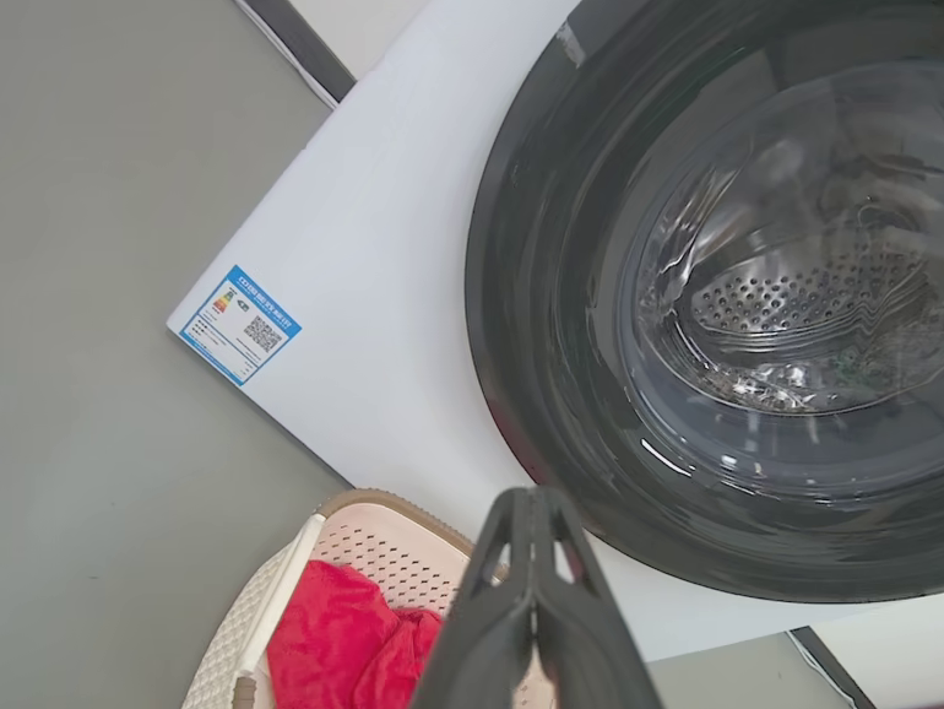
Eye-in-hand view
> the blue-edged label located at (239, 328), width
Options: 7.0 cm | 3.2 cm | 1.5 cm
7.0 cm
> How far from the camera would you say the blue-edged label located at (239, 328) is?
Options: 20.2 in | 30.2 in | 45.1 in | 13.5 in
20.2 in
